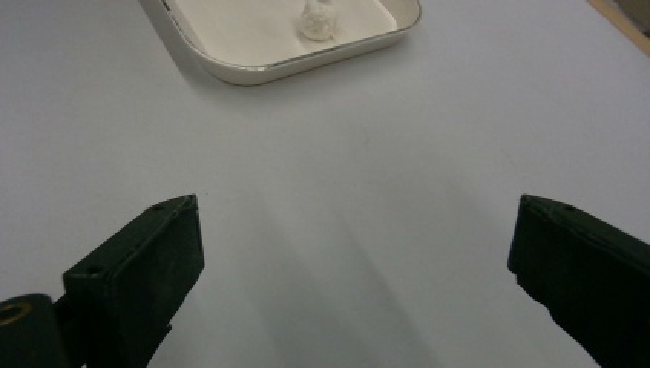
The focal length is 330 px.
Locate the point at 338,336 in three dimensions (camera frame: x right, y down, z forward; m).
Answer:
(0.005, 0.058, 0.126)

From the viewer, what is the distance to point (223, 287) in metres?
0.124

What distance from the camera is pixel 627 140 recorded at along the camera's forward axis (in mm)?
233

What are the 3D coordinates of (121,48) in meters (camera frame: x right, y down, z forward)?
(-0.100, -0.067, 0.163)

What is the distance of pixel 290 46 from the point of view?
18.8cm

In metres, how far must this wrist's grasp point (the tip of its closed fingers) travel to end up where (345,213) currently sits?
0.040

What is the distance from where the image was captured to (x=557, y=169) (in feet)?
0.661

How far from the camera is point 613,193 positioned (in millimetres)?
204

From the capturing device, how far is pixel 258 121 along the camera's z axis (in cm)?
16.3

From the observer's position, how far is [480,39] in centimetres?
24.5

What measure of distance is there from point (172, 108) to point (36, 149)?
0.054 m

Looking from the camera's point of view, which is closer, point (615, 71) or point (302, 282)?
point (302, 282)

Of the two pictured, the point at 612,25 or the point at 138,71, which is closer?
the point at 138,71

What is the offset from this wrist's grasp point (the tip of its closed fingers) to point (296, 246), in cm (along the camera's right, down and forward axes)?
(-2.0, 1.9, 2.7)

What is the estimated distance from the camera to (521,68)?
9.50 inches

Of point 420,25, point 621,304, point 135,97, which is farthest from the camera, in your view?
point 420,25

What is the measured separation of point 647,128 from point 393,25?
20.5 cm

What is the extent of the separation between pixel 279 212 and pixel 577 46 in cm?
29.4

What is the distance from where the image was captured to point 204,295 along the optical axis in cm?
12.2

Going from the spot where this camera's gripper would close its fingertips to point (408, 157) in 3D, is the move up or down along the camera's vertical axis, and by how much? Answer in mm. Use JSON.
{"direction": "up", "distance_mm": 21}

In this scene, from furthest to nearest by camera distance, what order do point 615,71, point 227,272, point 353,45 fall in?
1. point 615,71
2. point 353,45
3. point 227,272

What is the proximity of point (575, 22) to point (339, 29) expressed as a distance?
23.8cm

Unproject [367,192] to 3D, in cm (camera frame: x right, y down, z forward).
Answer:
(2.0, 0.4, 16.0)

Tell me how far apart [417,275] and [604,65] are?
26.8cm

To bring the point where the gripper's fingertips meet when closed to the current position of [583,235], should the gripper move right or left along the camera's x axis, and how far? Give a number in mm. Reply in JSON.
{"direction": "right", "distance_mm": 43}

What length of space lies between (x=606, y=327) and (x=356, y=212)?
0.099m

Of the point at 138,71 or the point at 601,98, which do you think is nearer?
the point at 138,71
